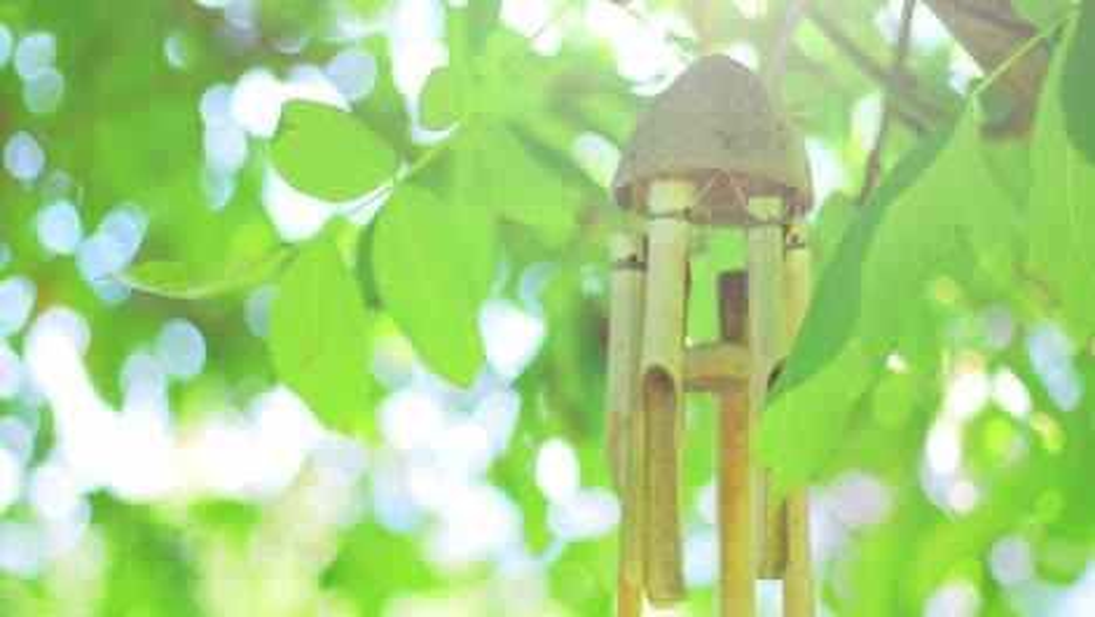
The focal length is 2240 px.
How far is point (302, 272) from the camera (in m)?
1.360
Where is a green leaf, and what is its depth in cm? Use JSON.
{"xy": [876, 293], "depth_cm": 109.5}
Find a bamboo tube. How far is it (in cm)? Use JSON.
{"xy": [663, 391], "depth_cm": 120.6}
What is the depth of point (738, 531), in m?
1.310
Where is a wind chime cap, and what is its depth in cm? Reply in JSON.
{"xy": [717, 146], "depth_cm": 125.0}
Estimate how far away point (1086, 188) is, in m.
1.050
